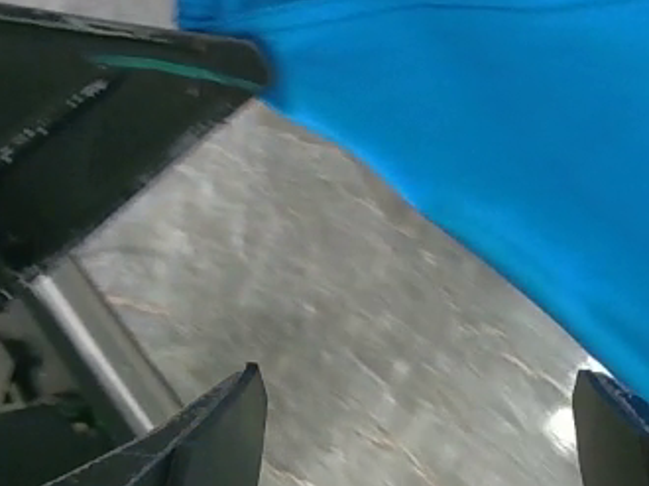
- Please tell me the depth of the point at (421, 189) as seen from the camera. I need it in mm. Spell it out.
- two hundred six millimetres
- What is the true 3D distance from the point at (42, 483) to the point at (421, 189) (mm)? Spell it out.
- two hundred four millimetres
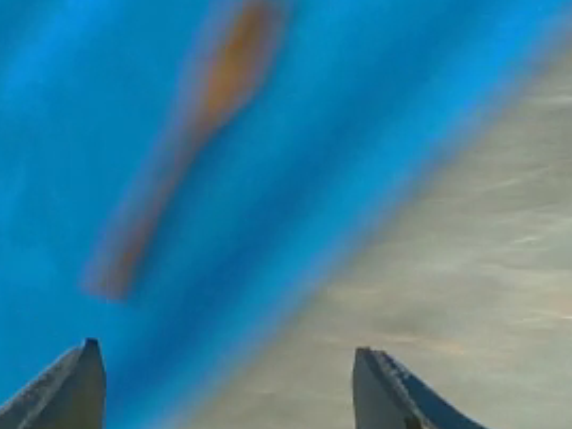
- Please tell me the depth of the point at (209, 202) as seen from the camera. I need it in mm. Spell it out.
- three hundred thirty-six millimetres
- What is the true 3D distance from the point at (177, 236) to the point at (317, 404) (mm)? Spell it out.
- ninety-three millimetres
